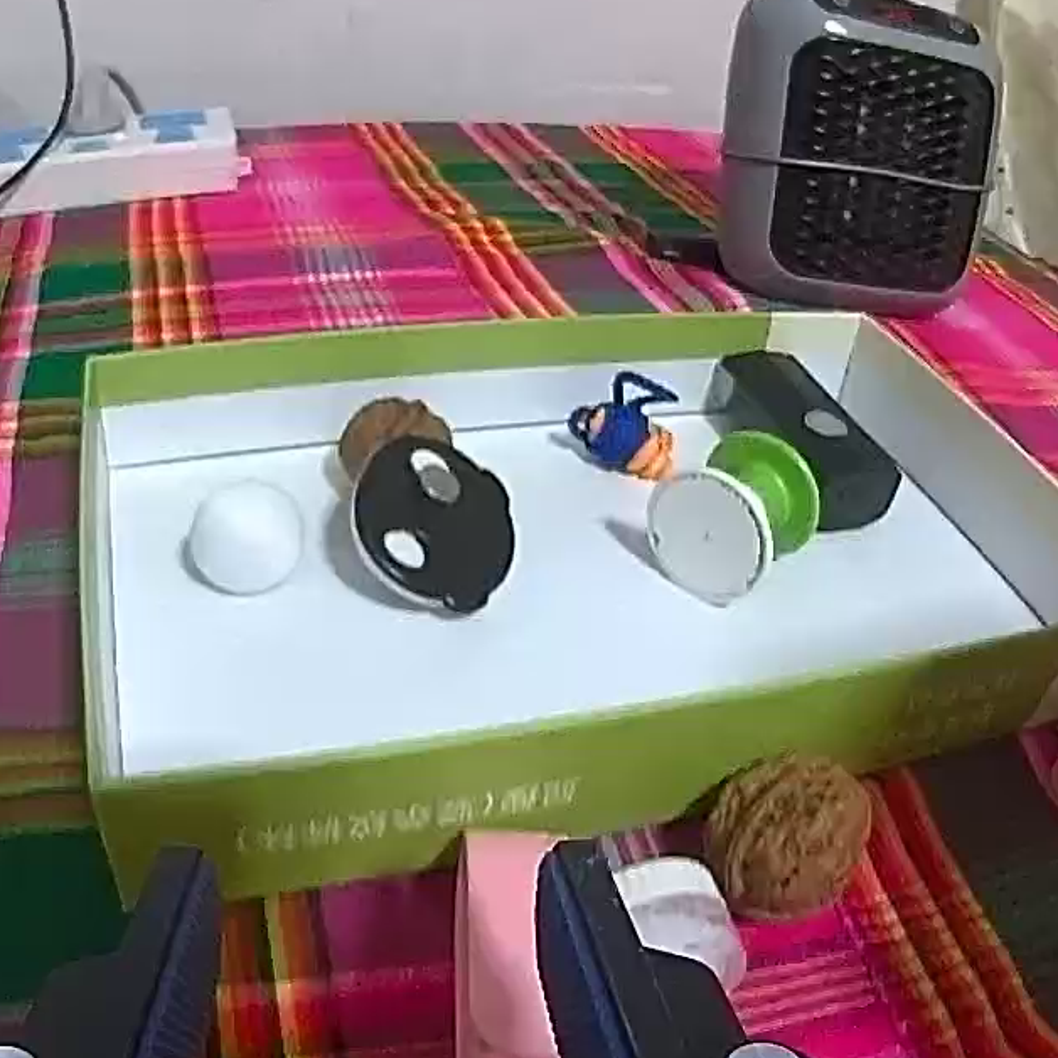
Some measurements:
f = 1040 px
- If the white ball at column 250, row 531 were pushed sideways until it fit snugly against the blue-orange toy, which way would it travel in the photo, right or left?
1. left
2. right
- 2. right
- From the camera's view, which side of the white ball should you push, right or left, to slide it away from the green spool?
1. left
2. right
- 2. right
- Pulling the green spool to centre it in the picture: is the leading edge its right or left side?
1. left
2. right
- 1. left
